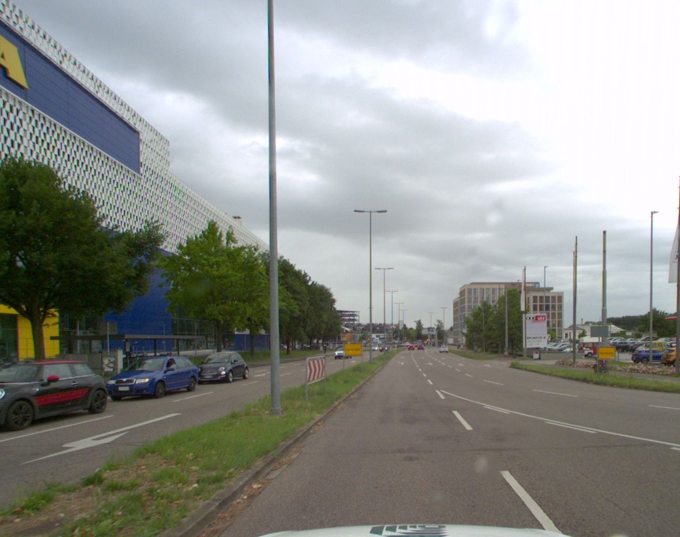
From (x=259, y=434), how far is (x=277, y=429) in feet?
1.45

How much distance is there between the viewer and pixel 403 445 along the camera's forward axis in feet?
23.4

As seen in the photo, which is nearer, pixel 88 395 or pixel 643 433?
pixel 643 433

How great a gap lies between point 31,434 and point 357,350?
1583 cm

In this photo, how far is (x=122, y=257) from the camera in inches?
1022

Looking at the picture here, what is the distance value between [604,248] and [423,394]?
23.0 meters

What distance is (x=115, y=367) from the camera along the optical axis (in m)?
29.9

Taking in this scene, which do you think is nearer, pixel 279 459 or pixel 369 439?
pixel 279 459

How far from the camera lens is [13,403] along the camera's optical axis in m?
10.0

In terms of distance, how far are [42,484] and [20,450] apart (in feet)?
12.2

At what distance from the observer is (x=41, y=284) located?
82.9 ft

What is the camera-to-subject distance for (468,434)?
26.1 feet

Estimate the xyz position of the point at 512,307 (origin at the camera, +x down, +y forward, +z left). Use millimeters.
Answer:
(5639, 67314, -26289)

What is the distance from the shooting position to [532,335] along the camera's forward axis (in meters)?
55.2

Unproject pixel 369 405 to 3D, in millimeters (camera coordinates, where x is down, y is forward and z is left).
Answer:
(3780, 12613, -876)

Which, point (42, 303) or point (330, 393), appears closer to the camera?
point (330, 393)

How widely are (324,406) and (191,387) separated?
9.54 meters

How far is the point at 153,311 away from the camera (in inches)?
2753

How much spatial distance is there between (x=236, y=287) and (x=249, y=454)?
41.6 metres

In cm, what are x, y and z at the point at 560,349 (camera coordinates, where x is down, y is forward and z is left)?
(1154, 6357, -3258)

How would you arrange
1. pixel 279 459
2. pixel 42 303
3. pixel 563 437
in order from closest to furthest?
1. pixel 279 459
2. pixel 563 437
3. pixel 42 303

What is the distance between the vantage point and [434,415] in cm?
1037

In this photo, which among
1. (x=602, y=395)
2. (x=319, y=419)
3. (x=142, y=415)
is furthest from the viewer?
(x=602, y=395)
